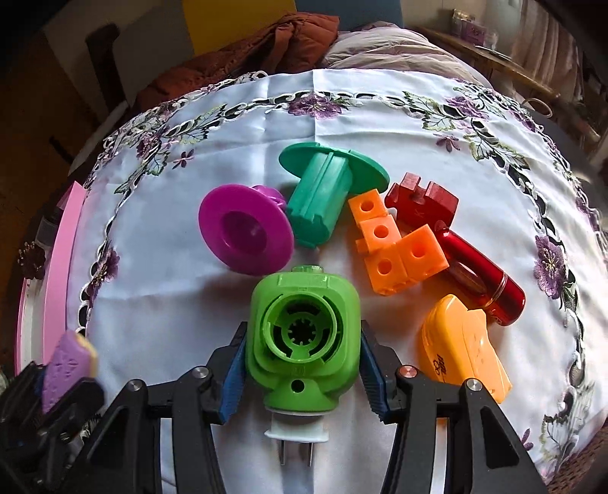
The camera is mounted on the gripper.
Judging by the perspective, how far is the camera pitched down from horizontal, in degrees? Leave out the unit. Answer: 61
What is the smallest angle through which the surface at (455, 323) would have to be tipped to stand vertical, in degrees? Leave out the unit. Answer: 84
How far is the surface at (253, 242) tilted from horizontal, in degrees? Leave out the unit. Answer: 46
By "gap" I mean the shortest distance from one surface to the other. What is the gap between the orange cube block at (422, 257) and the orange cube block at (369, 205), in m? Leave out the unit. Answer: 0.021
